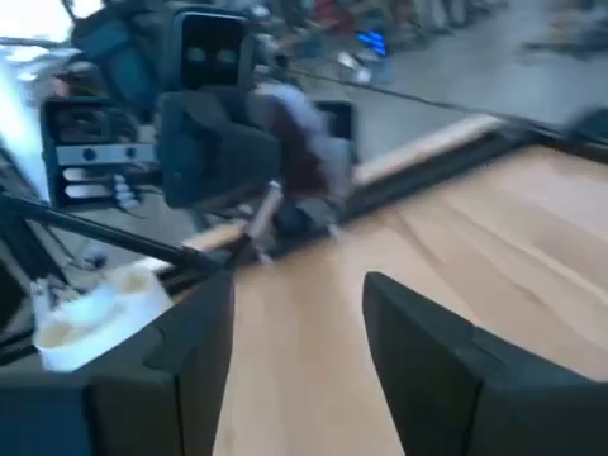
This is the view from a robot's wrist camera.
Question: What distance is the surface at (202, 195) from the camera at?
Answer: 210 millimeters

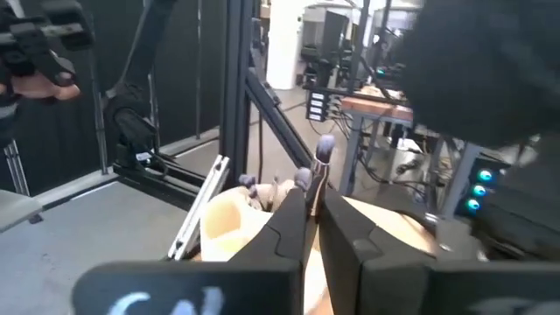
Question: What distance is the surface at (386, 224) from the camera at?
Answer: 490 millimeters

